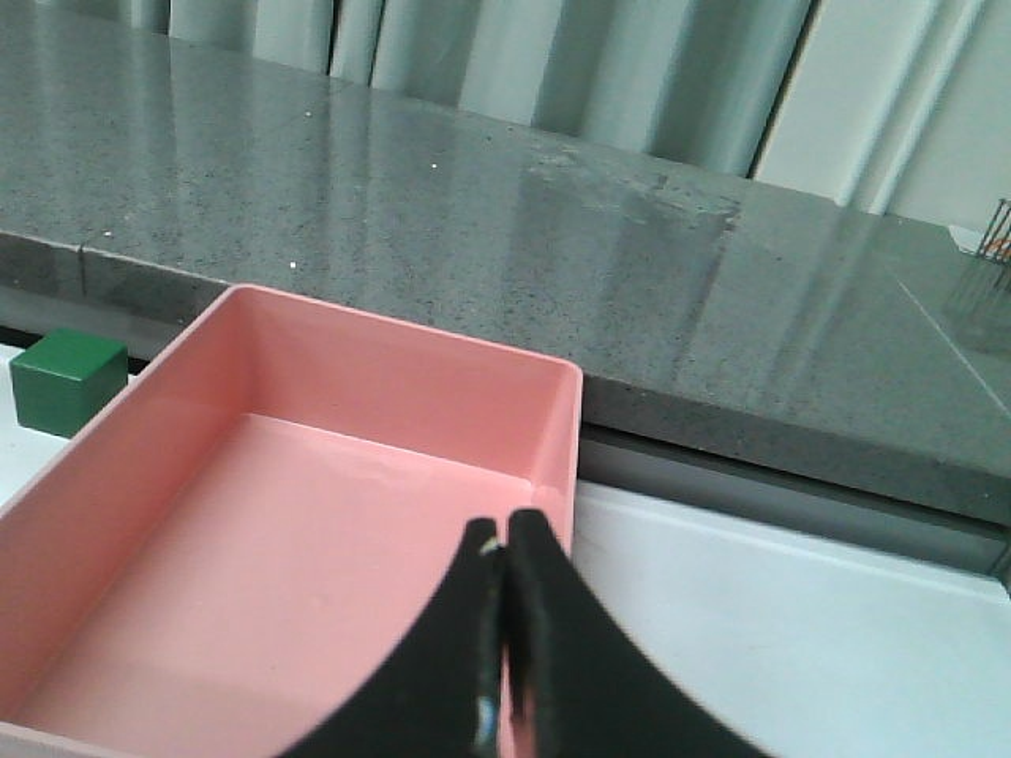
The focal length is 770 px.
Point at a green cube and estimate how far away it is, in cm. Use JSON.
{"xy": [71, 371], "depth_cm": 49.2}
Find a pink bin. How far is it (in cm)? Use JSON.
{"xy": [233, 544], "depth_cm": 45.6}
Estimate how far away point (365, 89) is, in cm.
109.6
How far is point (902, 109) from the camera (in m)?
1.029
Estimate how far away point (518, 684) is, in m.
0.093
